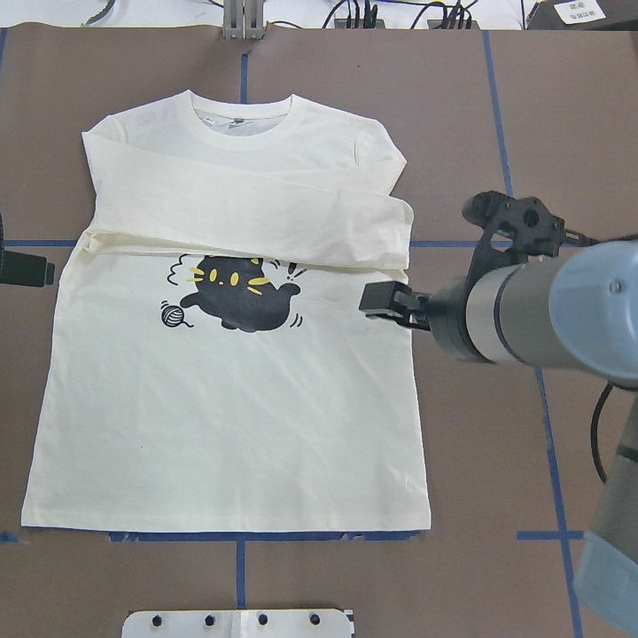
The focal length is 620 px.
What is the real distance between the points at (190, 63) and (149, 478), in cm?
66.6
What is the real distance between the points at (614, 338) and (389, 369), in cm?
49.3
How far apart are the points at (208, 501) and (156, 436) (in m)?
0.107
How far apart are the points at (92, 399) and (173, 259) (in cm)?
22.5
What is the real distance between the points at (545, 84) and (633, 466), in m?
0.794
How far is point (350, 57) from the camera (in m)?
1.024
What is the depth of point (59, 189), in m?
0.932
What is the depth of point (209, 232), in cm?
89.7
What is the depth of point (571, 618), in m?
0.730
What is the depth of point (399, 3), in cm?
120.5
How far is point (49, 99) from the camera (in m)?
0.983
